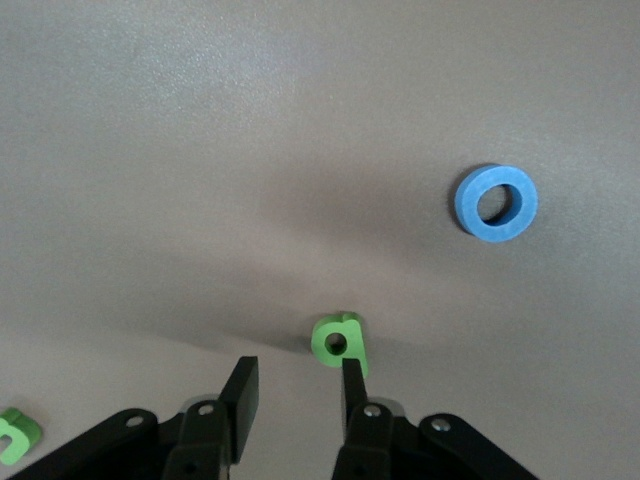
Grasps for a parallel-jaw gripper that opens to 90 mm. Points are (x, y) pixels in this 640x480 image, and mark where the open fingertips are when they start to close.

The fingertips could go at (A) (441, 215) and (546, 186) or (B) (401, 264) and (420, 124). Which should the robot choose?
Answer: A

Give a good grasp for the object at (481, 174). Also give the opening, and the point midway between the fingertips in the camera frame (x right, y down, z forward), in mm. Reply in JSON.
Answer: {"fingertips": [[465, 257], [523, 141]], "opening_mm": 55, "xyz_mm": [74, -18, 168]}

